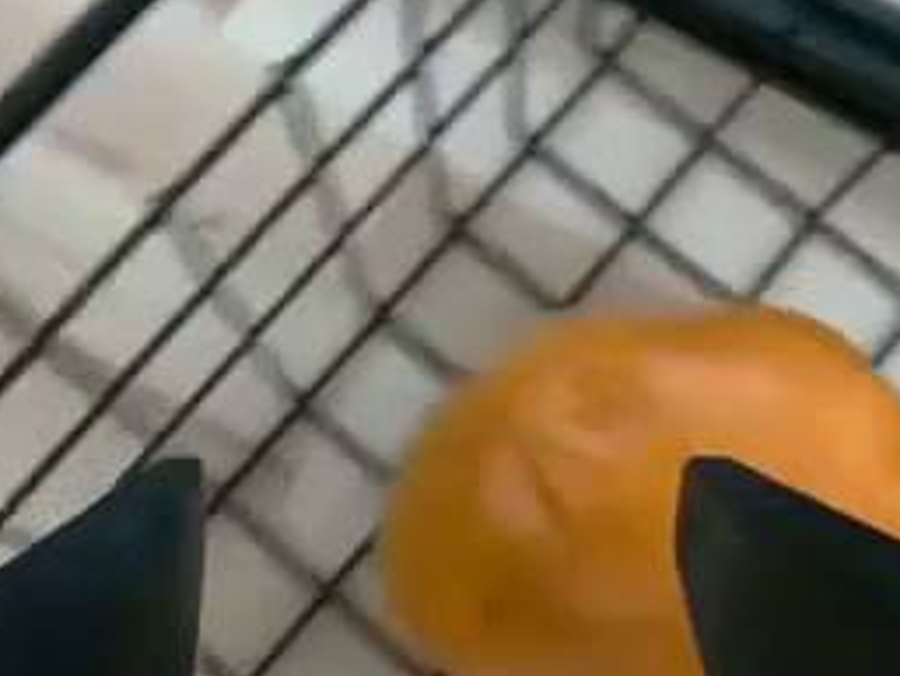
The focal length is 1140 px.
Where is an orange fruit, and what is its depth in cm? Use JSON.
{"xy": [534, 597], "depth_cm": 17.2}
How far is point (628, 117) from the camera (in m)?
0.25
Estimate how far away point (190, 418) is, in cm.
23.6
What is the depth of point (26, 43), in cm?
25.7
